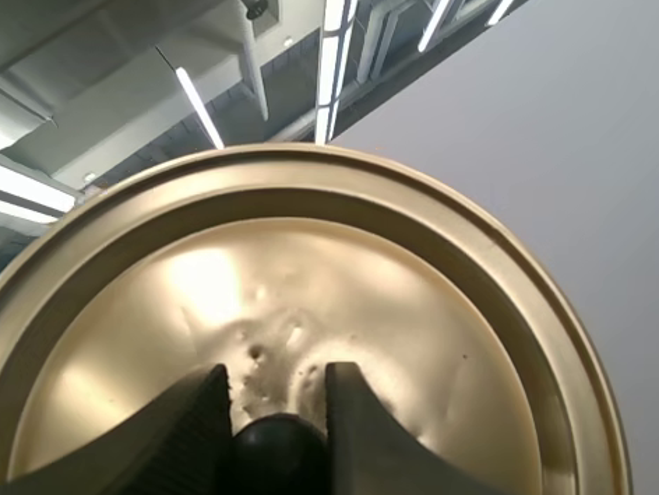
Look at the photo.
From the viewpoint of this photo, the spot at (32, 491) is 6.7cm away.
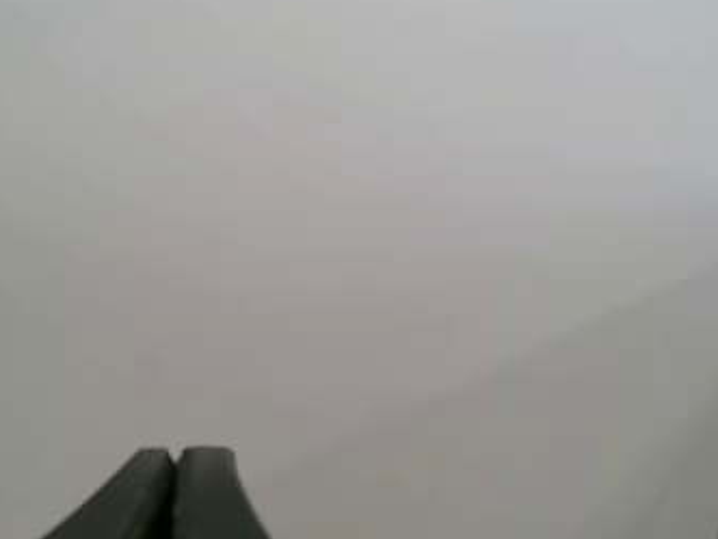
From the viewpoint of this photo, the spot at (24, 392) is 43.8cm away.
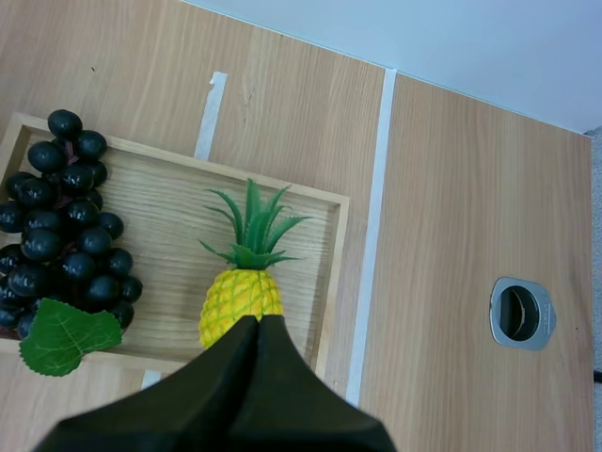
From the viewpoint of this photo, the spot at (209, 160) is 31.3cm away.
